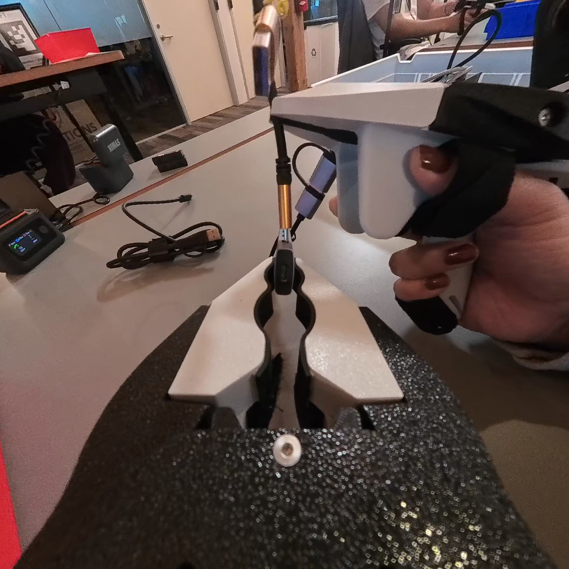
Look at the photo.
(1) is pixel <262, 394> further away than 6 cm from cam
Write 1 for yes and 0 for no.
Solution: 1
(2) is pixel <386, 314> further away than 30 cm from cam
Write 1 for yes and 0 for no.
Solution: 0
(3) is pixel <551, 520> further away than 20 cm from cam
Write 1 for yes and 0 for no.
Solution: 0
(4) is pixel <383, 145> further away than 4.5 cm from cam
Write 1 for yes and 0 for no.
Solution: 1
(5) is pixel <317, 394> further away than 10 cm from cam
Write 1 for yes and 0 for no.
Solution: 0
